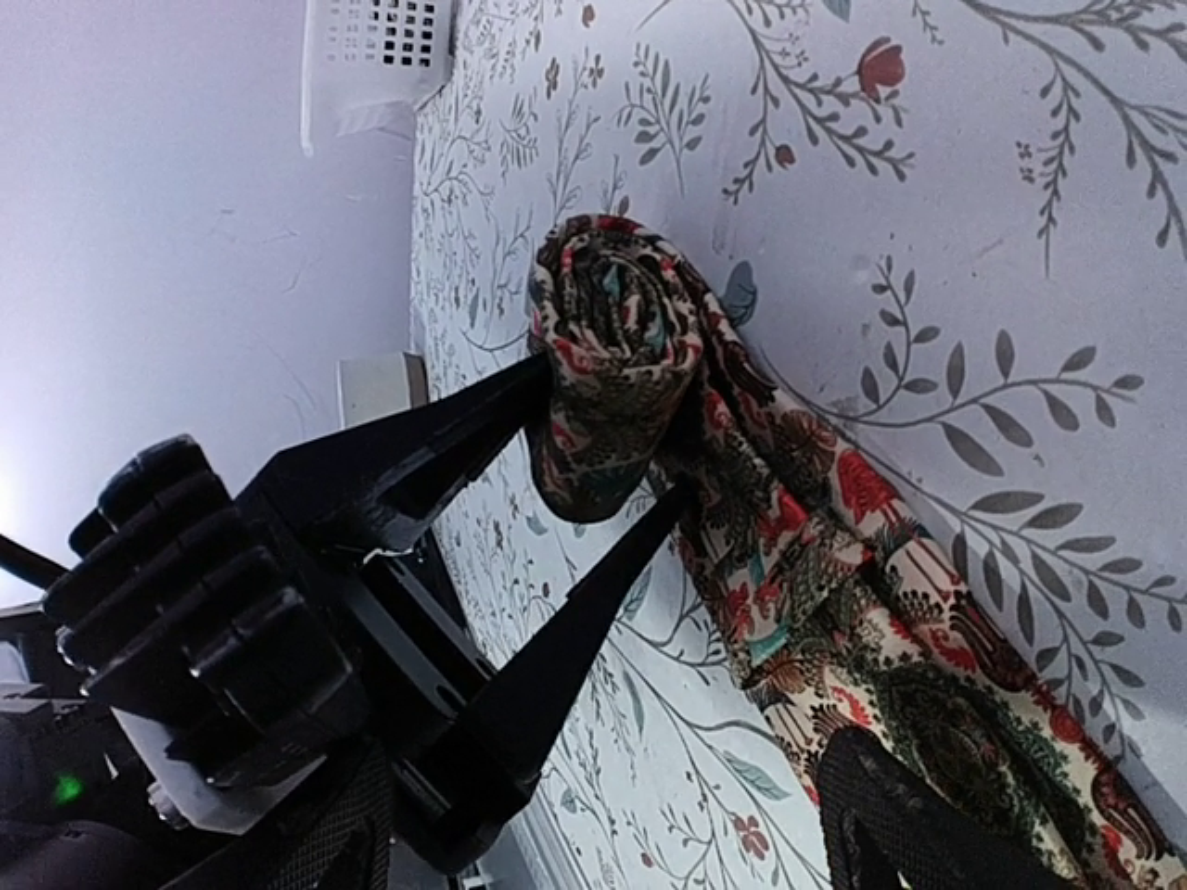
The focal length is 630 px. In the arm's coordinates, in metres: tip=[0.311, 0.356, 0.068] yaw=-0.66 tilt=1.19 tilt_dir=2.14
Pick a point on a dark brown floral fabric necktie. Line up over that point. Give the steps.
Dark brown floral fabric necktie: pixel (850, 625)
Where the gripper would land: (816, 695)
Gap right in the picture ≈ 0.007 m
Gap up in the picture ≈ 0.018 m
Picture right, in the arm's axes = (cos(yaw), sin(yaw)) = (cos(-0.66), sin(-0.66)) = (0.790, -0.613)
Picture up, in the arm's axes = (-sin(yaw), cos(yaw)) = (0.613, 0.790)
Move = gap right * picture right + gap up * picture up = 0.007 * (0.790, -0.613) + 0.018 * (0.613, 0.790) = (0.017, 0.010) m
Goal = tip + move = (0.311, 0.356) + (0.017, 0.010) = (0.328, 0.366) m
Length of the move = sqrt(0.017^2 + 0.010^2) = 0.01972 m
Lined up before moving (within 0.02 m)? 0.01972 < 0.02, so yes
